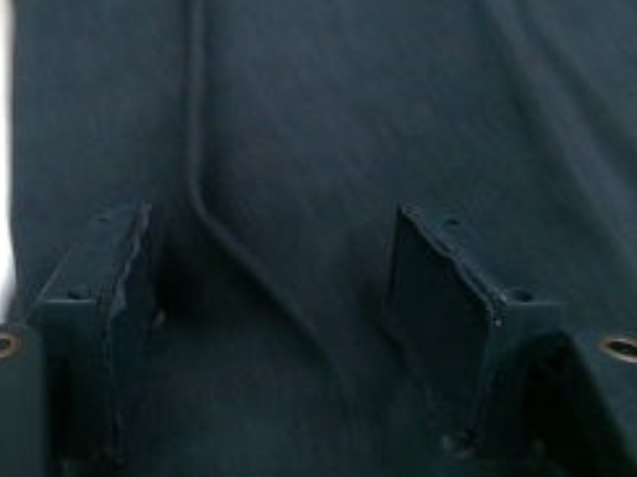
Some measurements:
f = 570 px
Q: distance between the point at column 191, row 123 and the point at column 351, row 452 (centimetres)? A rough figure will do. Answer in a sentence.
A straight line from the point at column 191, row 123 to the point at column 351, row 452 would be 8 centimetres long.
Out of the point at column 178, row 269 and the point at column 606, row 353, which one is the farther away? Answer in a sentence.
Between the point at column 178, row 269 and the point at column 606, row 353, the one lying at greater depth is the point at column 178, row 269.
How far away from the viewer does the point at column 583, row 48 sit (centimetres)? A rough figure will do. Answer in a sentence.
The distance between the lens and the point at column 583, row 48 is 17 centimetres.
